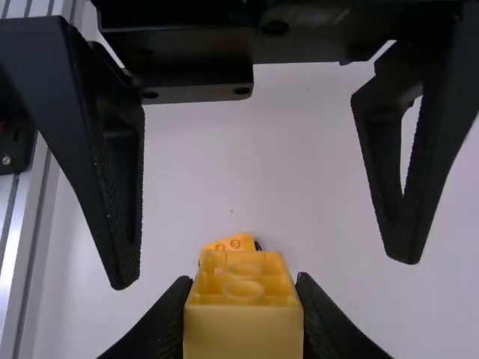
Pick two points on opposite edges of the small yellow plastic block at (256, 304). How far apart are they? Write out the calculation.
True size ≈ 2.9 cm
Edge pixels: (185, 304), (300, 304)
Size in pixels = 300 − 185 = 115 px
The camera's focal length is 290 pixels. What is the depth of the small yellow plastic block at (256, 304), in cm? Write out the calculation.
Depth = focal length × true size / size in pixels = 290 × 2.9 / 115 = 7.3 cm
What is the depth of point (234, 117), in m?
0.354
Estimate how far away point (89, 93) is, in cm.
7.6
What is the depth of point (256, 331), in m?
0.073
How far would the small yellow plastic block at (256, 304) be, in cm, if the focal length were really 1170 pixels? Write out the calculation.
Depth = focal length × true size / size in pixels = 1170 × 2.9 / 115 = 29.5 cm
